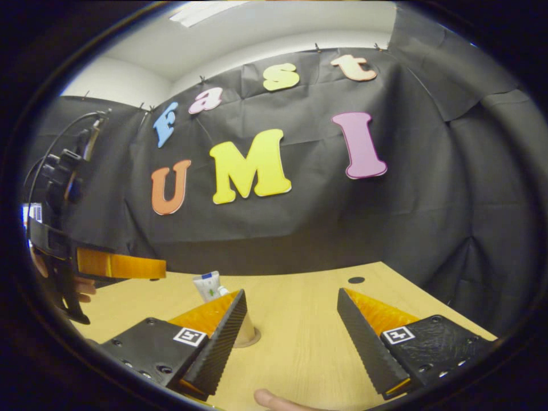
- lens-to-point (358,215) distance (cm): 59
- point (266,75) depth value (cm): 79
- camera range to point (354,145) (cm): 58
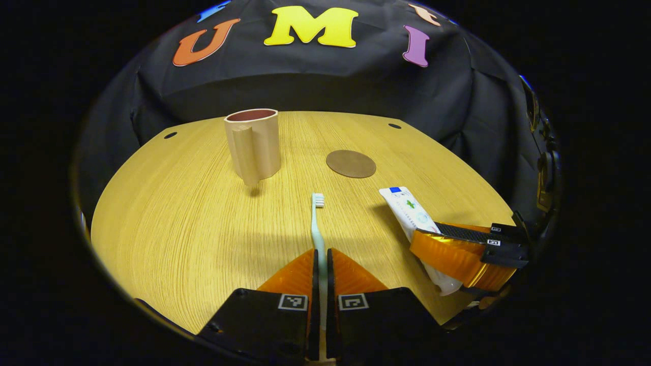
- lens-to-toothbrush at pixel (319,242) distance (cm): 15
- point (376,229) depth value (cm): 18
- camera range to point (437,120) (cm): 54
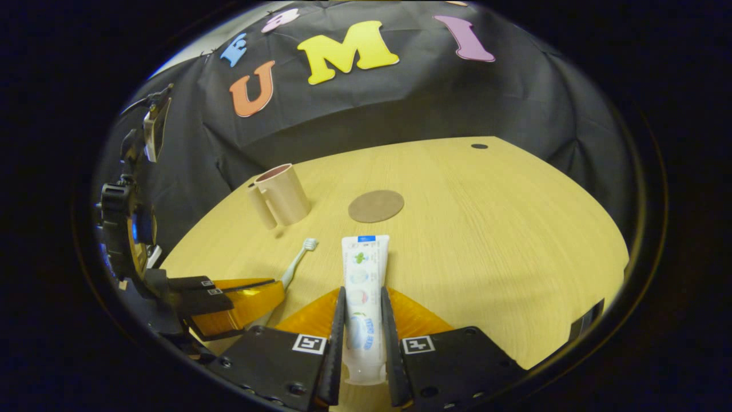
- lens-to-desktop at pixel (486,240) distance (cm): 18
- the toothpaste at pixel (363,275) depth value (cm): 14
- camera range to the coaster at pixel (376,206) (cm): 30
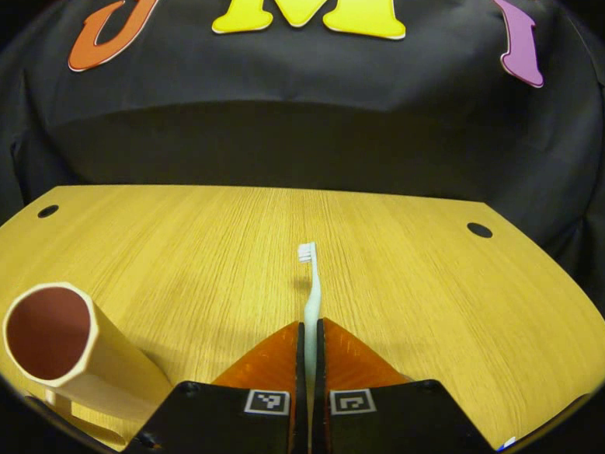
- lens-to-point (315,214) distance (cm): 40
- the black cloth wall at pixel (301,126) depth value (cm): 40
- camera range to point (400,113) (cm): 39
